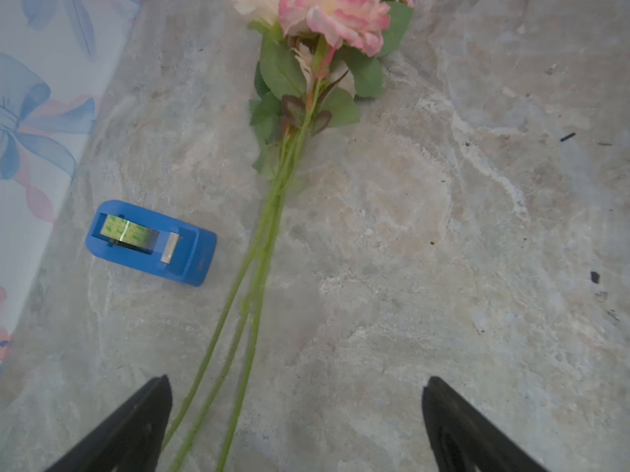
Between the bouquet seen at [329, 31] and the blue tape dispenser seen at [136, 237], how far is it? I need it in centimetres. 22.0 centimetres
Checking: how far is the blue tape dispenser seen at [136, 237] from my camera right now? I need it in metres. 0.245 metres
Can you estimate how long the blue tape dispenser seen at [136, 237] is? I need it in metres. 0.123 metres
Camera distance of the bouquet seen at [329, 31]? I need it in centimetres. 17.6 centimetres
